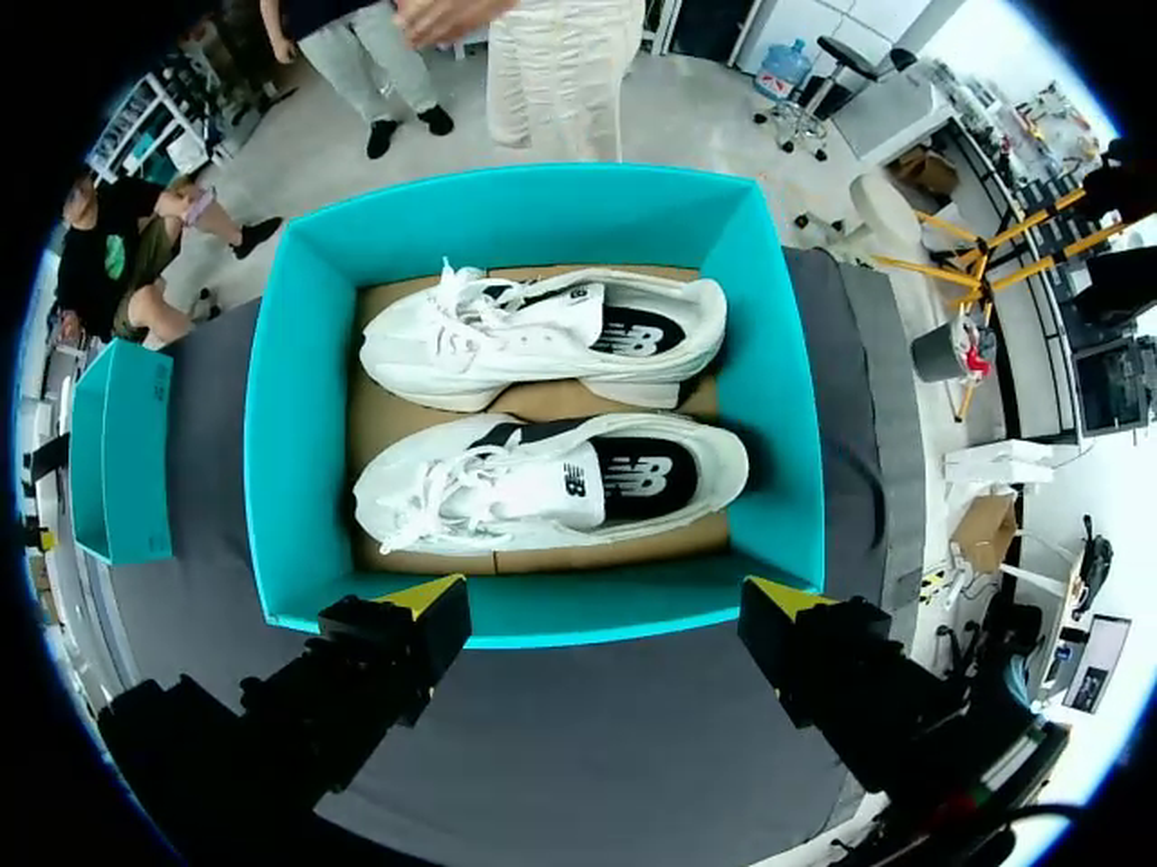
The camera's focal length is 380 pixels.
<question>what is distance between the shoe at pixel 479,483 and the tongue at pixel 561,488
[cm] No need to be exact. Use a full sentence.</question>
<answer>The shoe at pixel 479,483 and the tongue at pixel 561,488 sit about 5 cm from each other.</answer>
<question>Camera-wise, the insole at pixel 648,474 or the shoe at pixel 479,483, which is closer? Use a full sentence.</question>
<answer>Out of the insole at pixel 648,474 and the shoe at pixel 479,483, closest to the camera is the shoe.</answer>
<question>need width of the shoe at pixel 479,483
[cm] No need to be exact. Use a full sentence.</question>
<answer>A grasp on the shoe at pixel 479,483 requires a jaw opening of about 8 cm.</answer>
